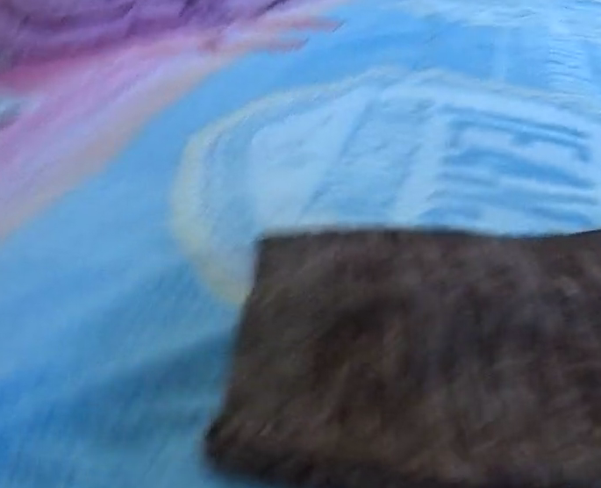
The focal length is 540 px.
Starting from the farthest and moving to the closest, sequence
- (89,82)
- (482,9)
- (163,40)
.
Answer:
1. (482,9)
2. (163,40)
3. (89,82)

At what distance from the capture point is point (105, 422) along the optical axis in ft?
0.534

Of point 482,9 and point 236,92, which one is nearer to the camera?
point 236,92

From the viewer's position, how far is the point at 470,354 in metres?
0.176

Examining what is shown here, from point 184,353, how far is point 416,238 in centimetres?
11.2

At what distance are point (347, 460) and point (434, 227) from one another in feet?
0.458

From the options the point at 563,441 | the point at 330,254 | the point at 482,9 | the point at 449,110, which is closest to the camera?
the point at 563,441

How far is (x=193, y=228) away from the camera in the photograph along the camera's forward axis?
10.30 inches

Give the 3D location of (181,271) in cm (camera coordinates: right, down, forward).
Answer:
(-5.2, 1.1, 23.1)

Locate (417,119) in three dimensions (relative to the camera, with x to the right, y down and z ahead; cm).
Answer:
(8.0, -9.0, 36.5)

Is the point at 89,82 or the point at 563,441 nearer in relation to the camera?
the point at 563,441

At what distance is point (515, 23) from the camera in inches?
27.29

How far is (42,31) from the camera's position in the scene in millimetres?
774

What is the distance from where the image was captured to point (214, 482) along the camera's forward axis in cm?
14.3

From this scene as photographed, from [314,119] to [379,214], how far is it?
136 millimetres

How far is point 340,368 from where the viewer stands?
17.4 cm

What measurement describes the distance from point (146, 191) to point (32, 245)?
0.071 m

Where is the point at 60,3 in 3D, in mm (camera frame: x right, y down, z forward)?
(-364, -414, 746)

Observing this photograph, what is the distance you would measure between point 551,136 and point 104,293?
11.73 inches

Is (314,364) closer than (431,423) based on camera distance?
No

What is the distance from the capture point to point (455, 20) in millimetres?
685

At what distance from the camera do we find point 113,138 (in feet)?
1.262

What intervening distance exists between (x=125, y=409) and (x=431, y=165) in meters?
0.219
